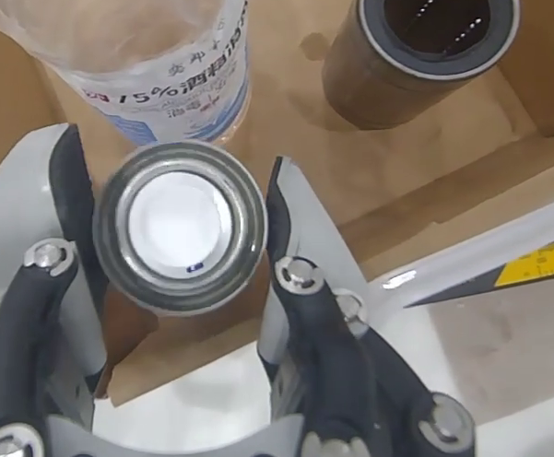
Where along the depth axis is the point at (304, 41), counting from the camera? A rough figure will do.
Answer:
21 centimetres
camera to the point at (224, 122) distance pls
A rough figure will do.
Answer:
17 centimetres
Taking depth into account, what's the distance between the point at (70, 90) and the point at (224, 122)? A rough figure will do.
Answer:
10 centimetres
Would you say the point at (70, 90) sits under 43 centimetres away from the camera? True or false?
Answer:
true
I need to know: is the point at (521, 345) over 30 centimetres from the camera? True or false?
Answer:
false
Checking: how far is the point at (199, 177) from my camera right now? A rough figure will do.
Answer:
11 centimetres
